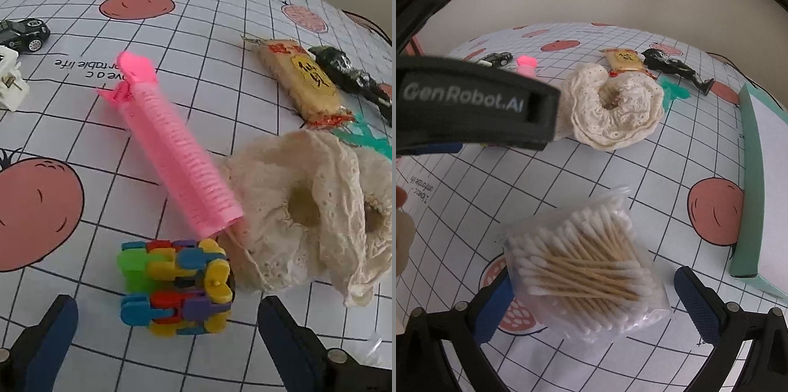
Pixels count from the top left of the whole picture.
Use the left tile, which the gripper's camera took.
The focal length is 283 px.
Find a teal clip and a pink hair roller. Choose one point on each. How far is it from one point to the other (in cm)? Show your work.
Teal clip: pixel (370, 140), depth ~ 16.1 cm
Pink hair roller: pixel (174, 149), depth ~ 12.2 cm
Difference across the image ~ 15.0 cm
Depth difference = 16.1 - 12.2 = 3.9 cm
Straight-line distance = sqrt(difference across the image**2 + depth difference**2) = sqrt(15.0**2 + 3.9**2) = 15.5 cm
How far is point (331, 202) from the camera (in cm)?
10.5
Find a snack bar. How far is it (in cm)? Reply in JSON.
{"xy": [302, 83], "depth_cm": 15.6}
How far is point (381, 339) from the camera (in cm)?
13.0
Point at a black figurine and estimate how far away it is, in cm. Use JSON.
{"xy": [359, 87], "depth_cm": 16.7}
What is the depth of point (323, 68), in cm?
18.1
